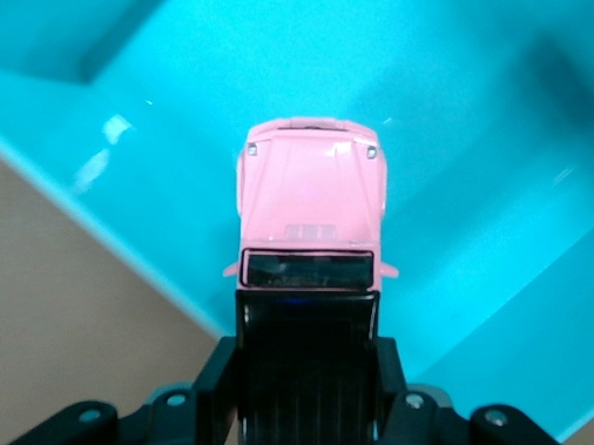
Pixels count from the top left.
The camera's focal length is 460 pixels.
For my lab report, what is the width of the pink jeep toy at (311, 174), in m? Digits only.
0.049
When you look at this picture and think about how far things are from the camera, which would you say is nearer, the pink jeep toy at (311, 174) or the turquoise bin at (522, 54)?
pink jeep toy
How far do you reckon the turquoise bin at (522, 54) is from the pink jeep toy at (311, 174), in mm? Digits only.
185
